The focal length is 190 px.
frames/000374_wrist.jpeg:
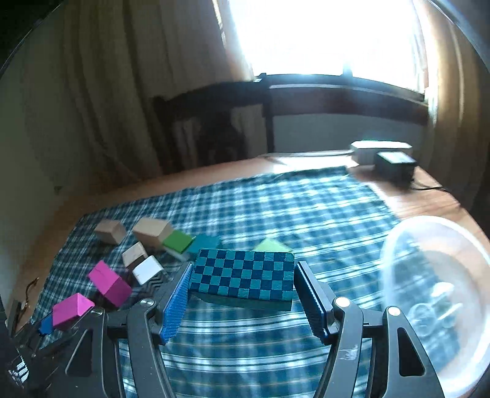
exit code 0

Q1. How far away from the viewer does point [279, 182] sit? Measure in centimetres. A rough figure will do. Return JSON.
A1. {"value_cm": 33}

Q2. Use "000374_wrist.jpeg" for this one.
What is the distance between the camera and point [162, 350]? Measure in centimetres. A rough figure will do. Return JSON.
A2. {"value_cm": 13}

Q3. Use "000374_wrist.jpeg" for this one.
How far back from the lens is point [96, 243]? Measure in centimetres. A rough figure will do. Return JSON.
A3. {"value_cm": 27}

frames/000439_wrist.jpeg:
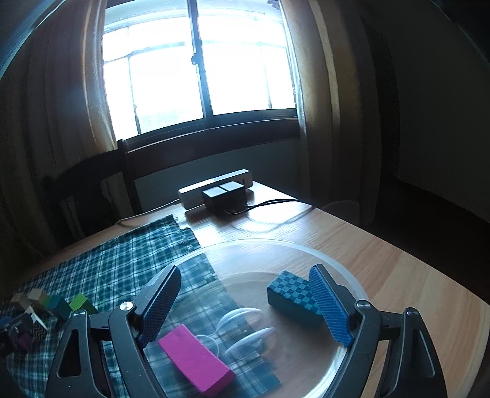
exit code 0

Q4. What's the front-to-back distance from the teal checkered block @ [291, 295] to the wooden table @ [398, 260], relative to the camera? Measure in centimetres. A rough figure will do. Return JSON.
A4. {"value_cm": 4}

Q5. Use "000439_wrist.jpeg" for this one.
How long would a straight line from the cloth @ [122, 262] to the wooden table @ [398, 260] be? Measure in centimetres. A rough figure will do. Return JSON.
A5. {"value_cm": 43}

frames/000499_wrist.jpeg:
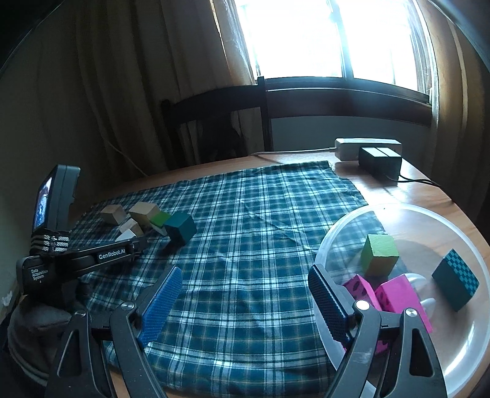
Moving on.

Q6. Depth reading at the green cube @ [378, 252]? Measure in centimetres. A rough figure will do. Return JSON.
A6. {"value_cm": 14}

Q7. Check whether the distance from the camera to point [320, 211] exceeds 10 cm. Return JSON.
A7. {"value": true}

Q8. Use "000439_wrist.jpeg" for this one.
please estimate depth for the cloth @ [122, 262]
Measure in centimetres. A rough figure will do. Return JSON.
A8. {"value_cm": 27}

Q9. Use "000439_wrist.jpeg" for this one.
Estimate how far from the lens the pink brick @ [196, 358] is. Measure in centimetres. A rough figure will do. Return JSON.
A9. {"value_cm": 11}

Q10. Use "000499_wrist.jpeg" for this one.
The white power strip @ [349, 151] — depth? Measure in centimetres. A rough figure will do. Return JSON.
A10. {"value_cm": 34}

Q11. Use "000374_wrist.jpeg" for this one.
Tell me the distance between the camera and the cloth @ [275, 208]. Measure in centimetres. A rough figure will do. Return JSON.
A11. {"value_cm": 27}

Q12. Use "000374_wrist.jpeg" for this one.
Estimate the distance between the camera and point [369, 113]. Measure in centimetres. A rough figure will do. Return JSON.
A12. {"value_cm": 56}

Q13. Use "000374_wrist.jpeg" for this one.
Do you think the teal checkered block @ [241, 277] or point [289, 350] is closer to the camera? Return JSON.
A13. {"value": "teal checkered block @ [241, 277]"}

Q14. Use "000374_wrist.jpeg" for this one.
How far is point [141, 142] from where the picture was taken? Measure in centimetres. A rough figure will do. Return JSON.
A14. {"value_cm": 57}

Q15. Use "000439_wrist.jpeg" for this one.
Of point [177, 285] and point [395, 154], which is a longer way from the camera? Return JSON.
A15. {"value": "point [395, 154]"}

